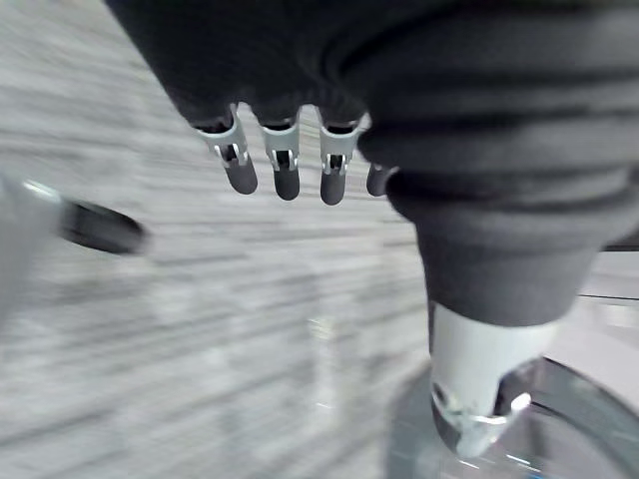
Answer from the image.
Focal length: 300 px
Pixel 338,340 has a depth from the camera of 759 millimetres.
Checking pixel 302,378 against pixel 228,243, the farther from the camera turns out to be pixel 302,378.
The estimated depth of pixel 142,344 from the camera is 559 millimetres.
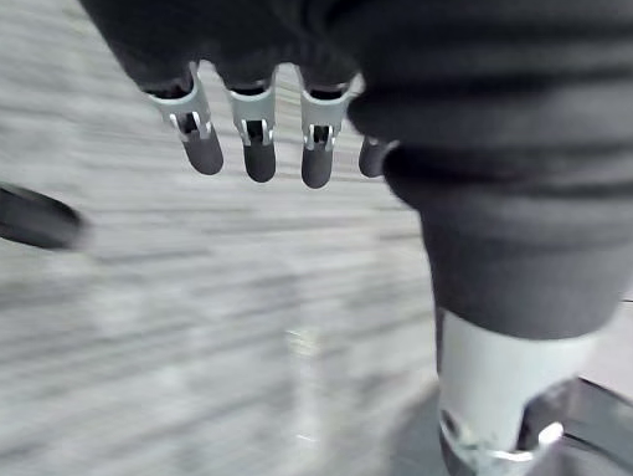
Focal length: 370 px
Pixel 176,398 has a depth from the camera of 649 millimetres.
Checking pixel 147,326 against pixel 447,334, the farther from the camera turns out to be pixel 147,326.
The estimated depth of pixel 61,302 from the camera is 589 millimetres.
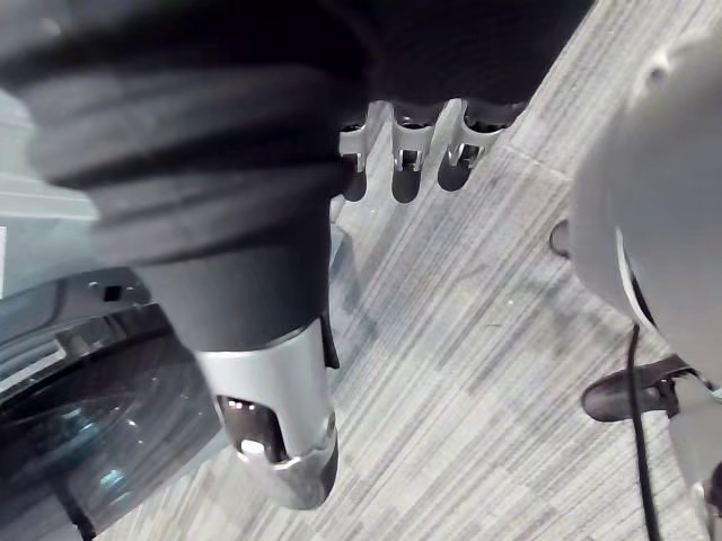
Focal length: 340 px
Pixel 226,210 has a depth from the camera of 51 millimetres.
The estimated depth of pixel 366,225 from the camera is 622 millimetres.
